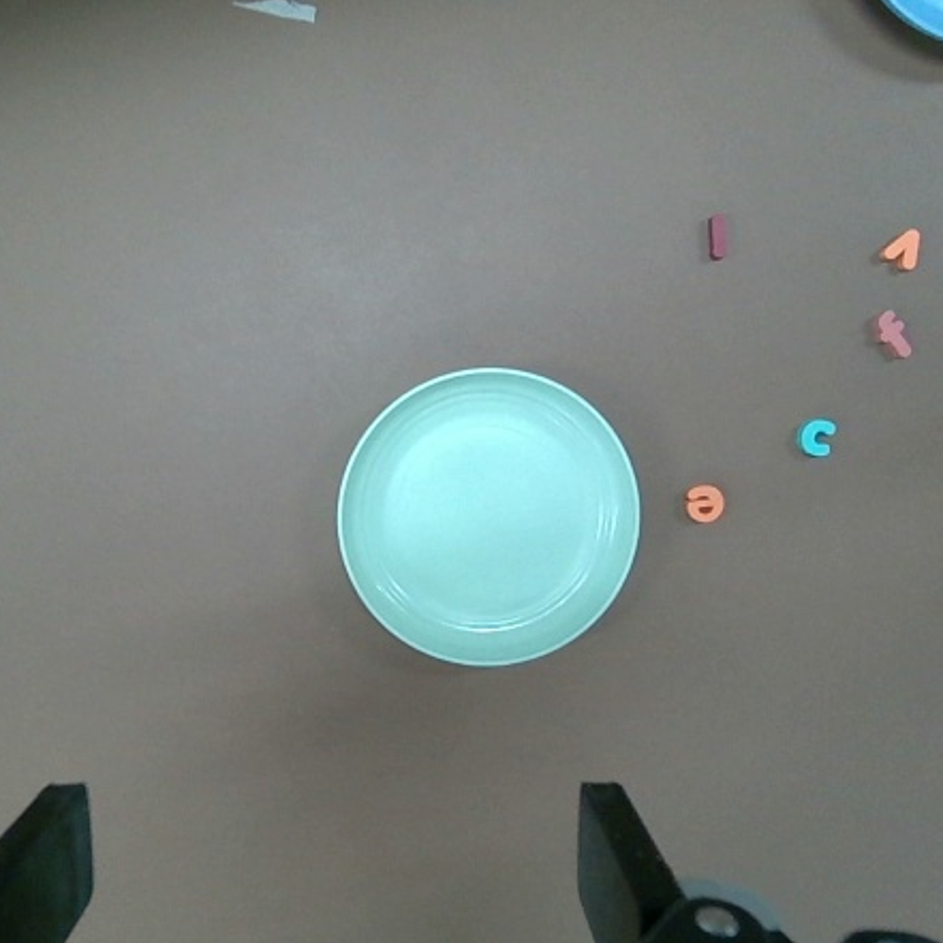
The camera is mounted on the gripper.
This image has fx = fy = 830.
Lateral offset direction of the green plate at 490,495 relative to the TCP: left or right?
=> Right.
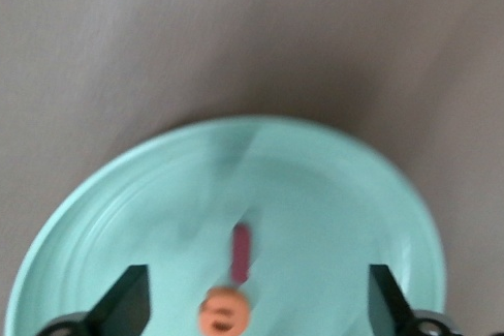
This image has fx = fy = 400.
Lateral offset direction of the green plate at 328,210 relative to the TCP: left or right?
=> Right.
